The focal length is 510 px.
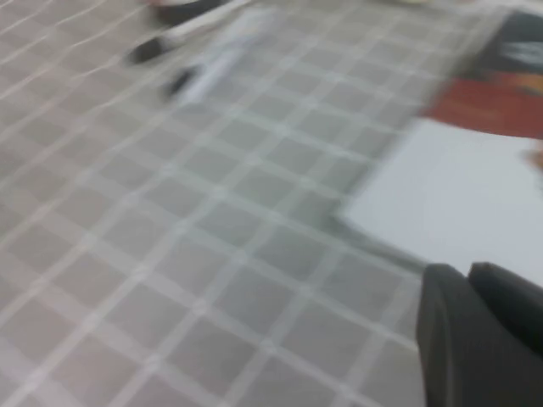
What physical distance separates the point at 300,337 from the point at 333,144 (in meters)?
0.158

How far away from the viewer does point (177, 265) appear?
1.023ft

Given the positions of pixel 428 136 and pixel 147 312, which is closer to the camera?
pixel 147 312

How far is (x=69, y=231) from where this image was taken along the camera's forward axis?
0.334 m

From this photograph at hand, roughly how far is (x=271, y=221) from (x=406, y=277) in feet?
0.295

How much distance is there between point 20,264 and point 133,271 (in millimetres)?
72

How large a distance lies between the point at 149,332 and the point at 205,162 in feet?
0.450

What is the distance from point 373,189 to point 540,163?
0.355 ft

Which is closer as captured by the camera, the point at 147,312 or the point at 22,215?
the point at 147,312

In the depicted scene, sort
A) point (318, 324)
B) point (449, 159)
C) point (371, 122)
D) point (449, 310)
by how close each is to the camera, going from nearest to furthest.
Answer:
point (449, 310) → point (318, 324) → point (449, 159) → point (371, 122)

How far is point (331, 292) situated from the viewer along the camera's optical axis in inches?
11.62

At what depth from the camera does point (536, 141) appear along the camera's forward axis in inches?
13.37

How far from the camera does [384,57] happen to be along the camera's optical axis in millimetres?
454

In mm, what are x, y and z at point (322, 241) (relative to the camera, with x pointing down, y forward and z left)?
(20, 319, -36)

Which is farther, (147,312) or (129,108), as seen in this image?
(129,108)

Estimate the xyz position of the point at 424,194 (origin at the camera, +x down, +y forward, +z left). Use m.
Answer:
(-0.009, 0.314, -0.098)

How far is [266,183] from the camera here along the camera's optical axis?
1.163ft

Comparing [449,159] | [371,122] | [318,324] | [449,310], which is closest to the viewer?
[449,310]

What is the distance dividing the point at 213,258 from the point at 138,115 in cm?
16.1

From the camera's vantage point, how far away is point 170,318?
0.945ft

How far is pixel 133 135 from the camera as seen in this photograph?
15.66 inches

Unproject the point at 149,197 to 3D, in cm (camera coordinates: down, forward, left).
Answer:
(-0.8, 35.0, 7.8)

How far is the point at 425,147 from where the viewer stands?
1.118 ft
